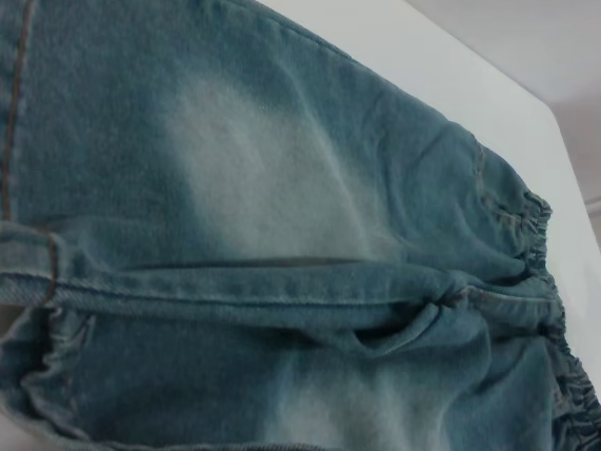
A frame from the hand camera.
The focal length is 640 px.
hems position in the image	<6, 126>
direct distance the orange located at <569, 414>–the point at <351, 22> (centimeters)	no orange visible
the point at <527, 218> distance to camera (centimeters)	54
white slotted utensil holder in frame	no
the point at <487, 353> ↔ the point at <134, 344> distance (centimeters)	23
